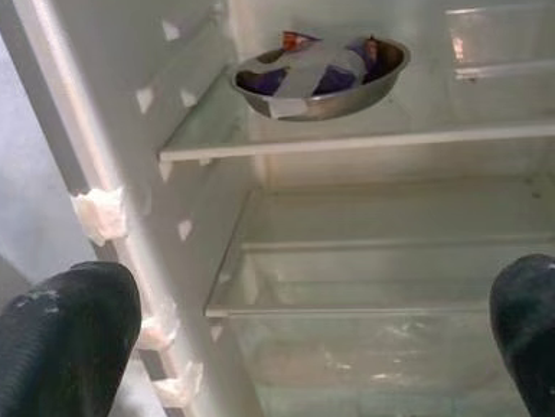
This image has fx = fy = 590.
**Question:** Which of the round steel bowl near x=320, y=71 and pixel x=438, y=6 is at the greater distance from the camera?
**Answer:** pixel x=438, y=6

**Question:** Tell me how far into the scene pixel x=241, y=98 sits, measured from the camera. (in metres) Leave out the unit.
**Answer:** 0.605

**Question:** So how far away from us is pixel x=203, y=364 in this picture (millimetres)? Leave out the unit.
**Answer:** 600

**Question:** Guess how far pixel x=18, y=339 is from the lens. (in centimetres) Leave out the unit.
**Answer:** 6.6

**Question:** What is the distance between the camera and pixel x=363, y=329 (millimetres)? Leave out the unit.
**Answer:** 606

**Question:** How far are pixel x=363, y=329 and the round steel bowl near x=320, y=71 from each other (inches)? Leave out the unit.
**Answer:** 10.5

